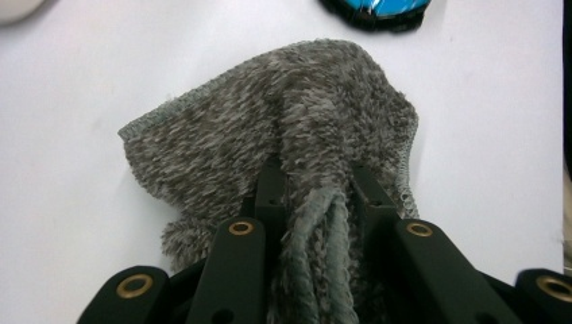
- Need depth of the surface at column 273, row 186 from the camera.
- Looks like 8.3 centimetres.
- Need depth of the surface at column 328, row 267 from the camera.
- Looks like 7.3 centimetres.
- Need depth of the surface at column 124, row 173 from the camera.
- Looks like 15.8 centimetres.
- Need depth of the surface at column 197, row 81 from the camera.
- Looks like 17.3 centimetres.
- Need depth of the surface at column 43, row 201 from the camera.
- Looks like 15.4 centimetres.
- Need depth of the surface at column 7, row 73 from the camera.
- Looks like 17.5 centimetres.
